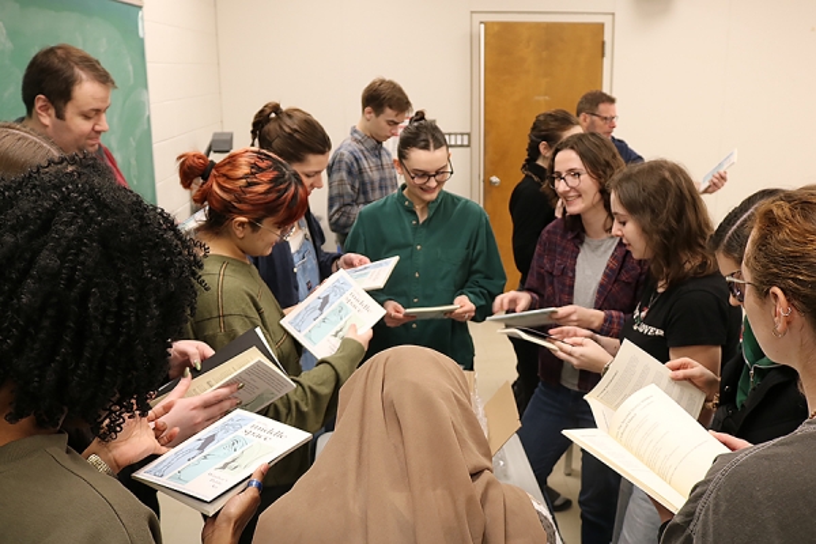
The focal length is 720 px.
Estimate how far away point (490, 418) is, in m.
2.033
